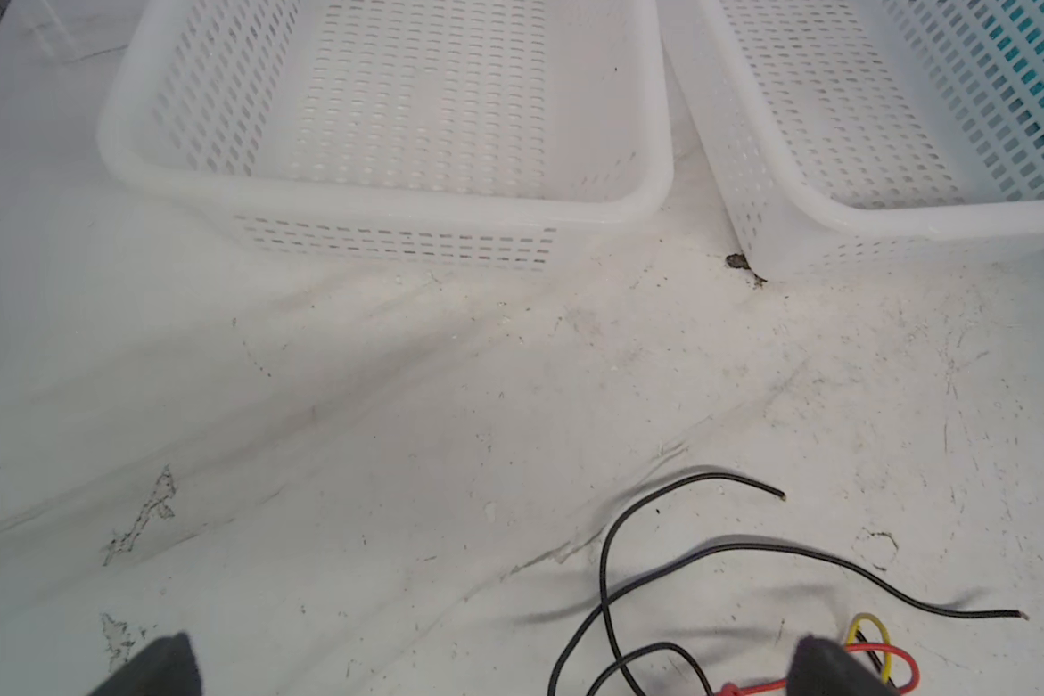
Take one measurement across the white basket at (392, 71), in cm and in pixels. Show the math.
True size ≈ 26.4 cm
Edges: (141, 22), (660, 46)
Size in pixels = √((660 − 141)² + (46 − 22)²) = 520 px
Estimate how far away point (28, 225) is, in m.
0.367
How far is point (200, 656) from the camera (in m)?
0.271
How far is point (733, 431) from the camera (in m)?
0.340
